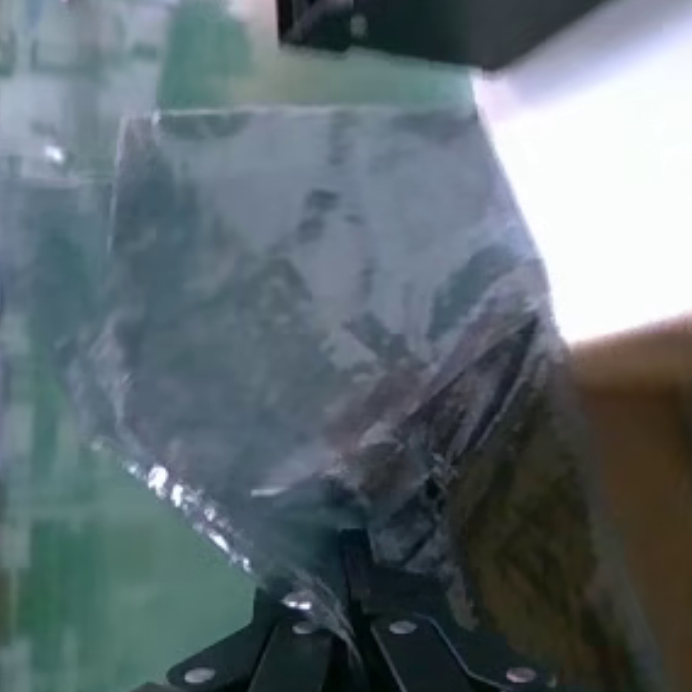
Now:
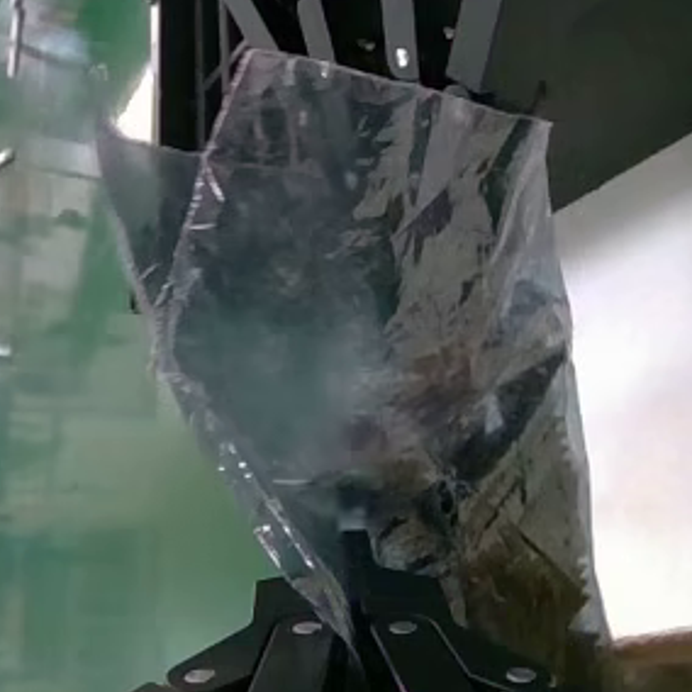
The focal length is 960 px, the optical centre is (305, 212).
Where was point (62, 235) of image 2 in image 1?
[136, 66]
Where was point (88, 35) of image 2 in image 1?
out of view
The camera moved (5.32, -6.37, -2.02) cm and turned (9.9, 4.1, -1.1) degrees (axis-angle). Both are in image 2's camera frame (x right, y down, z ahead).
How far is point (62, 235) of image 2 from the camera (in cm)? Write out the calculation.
In image 1: (136, 66)
Lens distortion: small
Without the rotation = (136, 66) rotated by (-9.9, -4.1, 1.1) degrees = (68, 228)
Parallax in y = 228 - 235 = -7 px, too small to triangulate
Depth: about 436.9 cm
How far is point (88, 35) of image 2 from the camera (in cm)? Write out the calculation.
In image 1: out of view, so can't triangulate
Depth: about 445.3 cm
